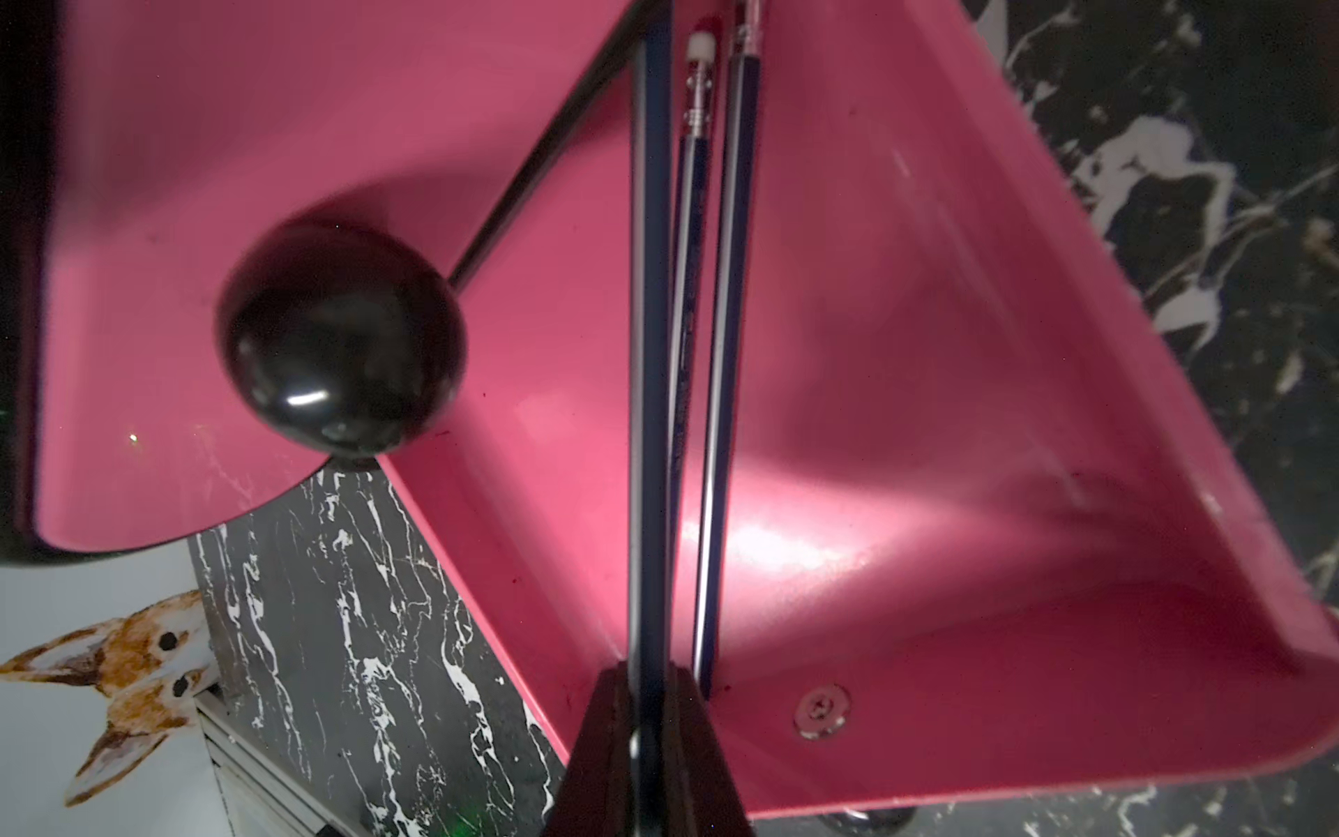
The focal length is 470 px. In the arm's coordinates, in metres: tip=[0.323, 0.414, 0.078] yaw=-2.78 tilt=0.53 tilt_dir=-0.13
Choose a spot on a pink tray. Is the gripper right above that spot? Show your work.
Pink tray: pixel (1006, 550)
Going straight down, the gripper lands at: (736, 567)
Error right in the image ≈ 0.065 m
Error up in the image ≈ 0.018 m
Image right, in the arm's axes = (cos(yaw), sin(yaw)) = (cos(-2.78), sin(-2.78)) = (-0.935, -0.354)
Image up, in the arm's axes = (-sin(yaw), cos(yaw)) = (0.354, -0.935)
Move = error right · image right + error up · image up = 0.065 · (-0.935, -0.354) + 0.018 · (0.354, -0.935) = (-0.054, -0.040) m
New position = tip + move = (0.323, 0.414) + (-0.054, -0.040) = (0.269, 0.374) m
Distance to move = √((-0.054)² + (-0.040)²) = 0.067 m
Lined up (within 0.02 m)? 0.067 ≥ 0.02, so no
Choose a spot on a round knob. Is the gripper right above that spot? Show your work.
Round knob: pixel (341, 323)
Going straight down, the gripper lands at: (736, 567)
Error right in the image ≈ -0.022 m
Error up in the image ≈ 0.068 m
Image right, in the arm's axes = (cos(yaw), sin(yaw)) = (cos(-2.78), sin(-2.78)) = (-0.935, -0.354)
Image up, in the arm's axes = (-sin(yaw), cos(yaw)) = (0.354, -0.935)
Move = error right · image right + error up · image up = -0.022 · (-0.935, -0.354) + 0.068 · (0.354, -0.935) = (0.045, -0.056) m
New position = tip + move = (0.323, 0.414) + (0.045, -0.056) = (0.368, 0.358) m
Distance to move = √(0.045² + (-0.056)²) = 0.072 m
Lined up (within 0.02 m)? 0.072 ≥ 0.02, so no
